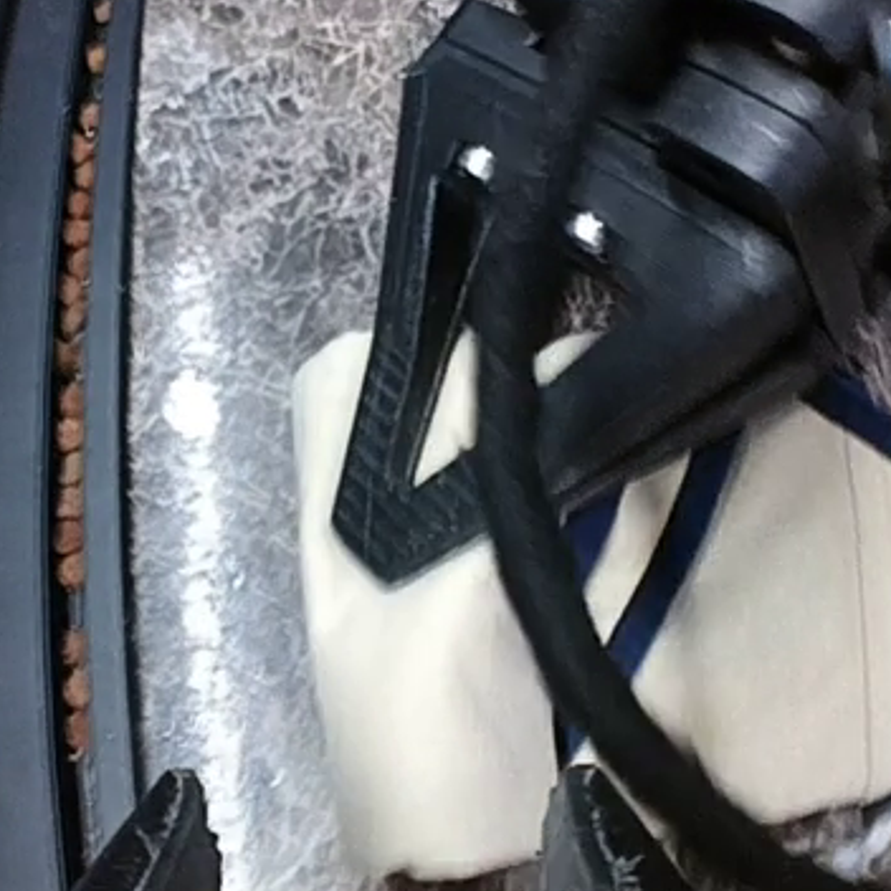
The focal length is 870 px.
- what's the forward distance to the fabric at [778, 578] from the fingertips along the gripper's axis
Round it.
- 0.05 meters.
